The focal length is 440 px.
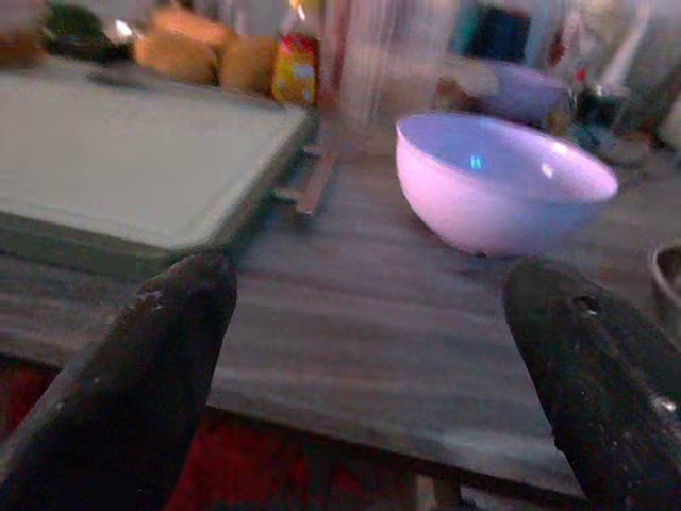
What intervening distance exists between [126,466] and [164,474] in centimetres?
1.1

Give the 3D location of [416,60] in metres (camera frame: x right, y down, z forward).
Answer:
(0.065, -0.177, 0.387)

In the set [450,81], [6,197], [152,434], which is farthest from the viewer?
[450,81]

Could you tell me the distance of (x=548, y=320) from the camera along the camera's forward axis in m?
0.079

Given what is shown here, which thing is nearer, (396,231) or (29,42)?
(396,231)

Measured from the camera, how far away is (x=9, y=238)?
0.707ft

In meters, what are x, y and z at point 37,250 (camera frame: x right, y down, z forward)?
(-0.155, -0.003, 0.216)

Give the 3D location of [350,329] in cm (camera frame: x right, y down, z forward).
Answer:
(0.3, 3.7, 21.9)

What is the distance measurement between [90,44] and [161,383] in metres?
0.567

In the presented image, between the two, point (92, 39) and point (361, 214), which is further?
point (92, 39)

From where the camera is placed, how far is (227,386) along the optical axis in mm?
185

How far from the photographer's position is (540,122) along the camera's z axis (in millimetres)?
565

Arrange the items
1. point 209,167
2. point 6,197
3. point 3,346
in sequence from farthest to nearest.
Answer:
point 209,167, point 6,197, point 3,346

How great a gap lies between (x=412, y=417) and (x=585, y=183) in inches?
7.60

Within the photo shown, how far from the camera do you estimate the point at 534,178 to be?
0.316 meters

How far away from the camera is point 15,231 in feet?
0.699

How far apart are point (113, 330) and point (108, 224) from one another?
0.183 m

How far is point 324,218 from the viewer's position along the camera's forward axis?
30.0cm

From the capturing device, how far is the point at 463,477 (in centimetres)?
18.0

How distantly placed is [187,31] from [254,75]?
121mm

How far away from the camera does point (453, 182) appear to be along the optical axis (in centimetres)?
23.4

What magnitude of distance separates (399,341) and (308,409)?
6.0 centimetres

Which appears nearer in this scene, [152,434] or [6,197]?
[152,434]
